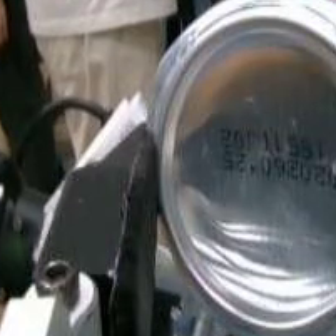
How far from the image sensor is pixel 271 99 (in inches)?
4.80

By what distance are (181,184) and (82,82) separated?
3.247 ft

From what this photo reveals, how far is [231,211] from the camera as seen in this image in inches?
5.11

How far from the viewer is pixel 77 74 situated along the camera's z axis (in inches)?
42.94

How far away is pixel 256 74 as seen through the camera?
0.122 meters

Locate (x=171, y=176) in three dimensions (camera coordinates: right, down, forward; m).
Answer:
(0.001, 0.001, 0.133)

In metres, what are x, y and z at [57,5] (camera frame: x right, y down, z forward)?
(-0.215, -0.238, 1.064)

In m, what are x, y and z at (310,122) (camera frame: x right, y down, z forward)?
(0.032, -0.008, 0.119)

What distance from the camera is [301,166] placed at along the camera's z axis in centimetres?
12.1

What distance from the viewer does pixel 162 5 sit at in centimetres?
106.5

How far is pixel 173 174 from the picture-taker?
5.22 inches

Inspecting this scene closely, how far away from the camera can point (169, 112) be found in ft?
0.426

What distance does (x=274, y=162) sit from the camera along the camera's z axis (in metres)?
0.124
